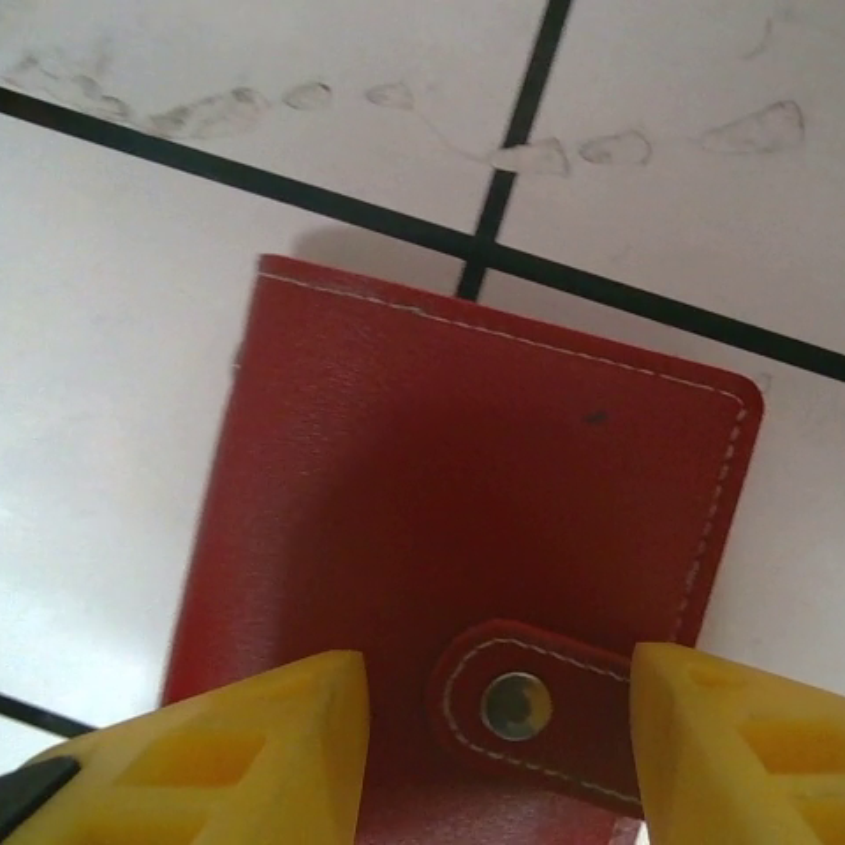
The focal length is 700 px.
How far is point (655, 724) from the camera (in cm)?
8.1
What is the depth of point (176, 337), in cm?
11.4
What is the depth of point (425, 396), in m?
0.096
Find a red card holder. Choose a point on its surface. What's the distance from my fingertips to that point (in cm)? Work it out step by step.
Where the fingertips would meet: pixel (497, 686), depth: about 9.3 cm
Red card holder: pixel (472, 493), depth: about 9.7 cm
Ahead = object depth - fingertip depth = 9.7 - 9.3 = 0.4 cm
Right of the fingertips: about -0.3 cm
Down from the fingertips: about -2.6 cm
Distance = sqrt(ahead^2 + right^2 + down^2) = sqrt(0.4^2 + (-0.3)^2 + (-2.6)^2) = 2.6 cm
